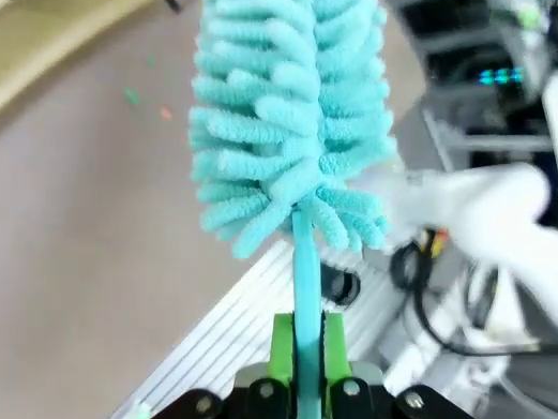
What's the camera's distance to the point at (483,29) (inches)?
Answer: 56.0 in
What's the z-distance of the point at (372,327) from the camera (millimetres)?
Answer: 961 mm
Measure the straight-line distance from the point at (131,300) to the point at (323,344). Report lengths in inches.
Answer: 18.2 in
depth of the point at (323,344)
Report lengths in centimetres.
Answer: 12.3 cm
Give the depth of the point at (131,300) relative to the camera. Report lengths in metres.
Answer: 0.518 m
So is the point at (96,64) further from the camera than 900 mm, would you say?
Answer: no
